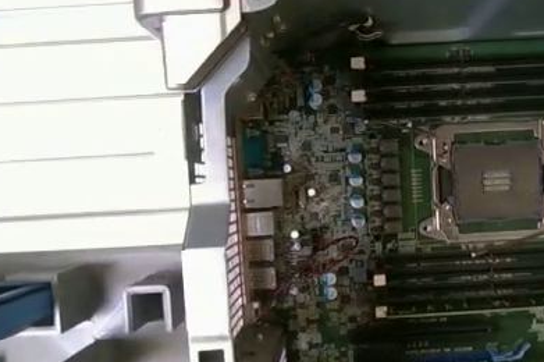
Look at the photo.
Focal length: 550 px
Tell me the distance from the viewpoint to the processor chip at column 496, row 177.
35.6 centimetres.

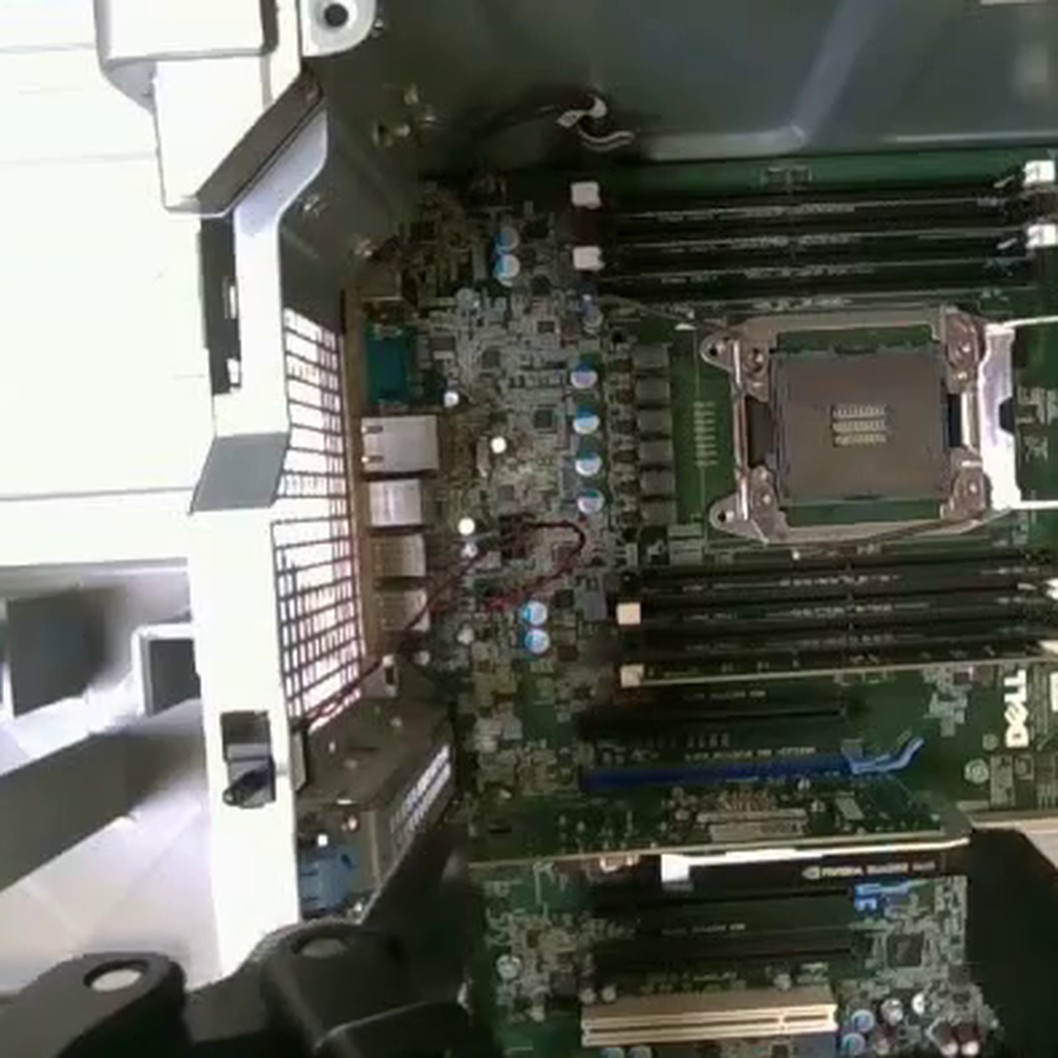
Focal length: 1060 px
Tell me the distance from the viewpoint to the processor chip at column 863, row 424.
35.5 centimetres.

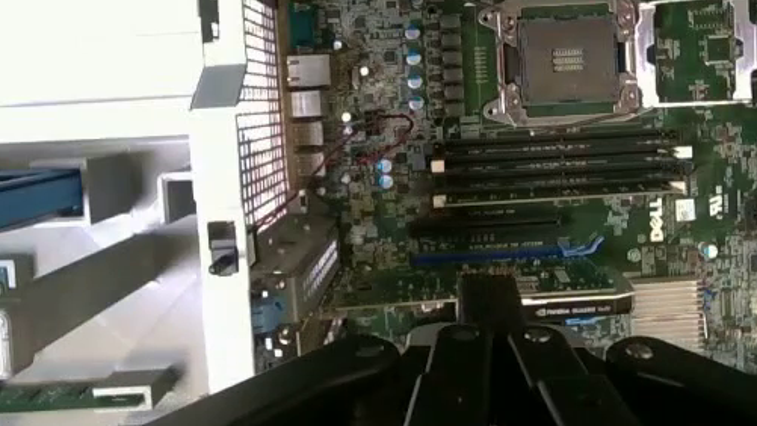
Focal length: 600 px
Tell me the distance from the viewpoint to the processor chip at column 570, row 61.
35.5 centimetres.

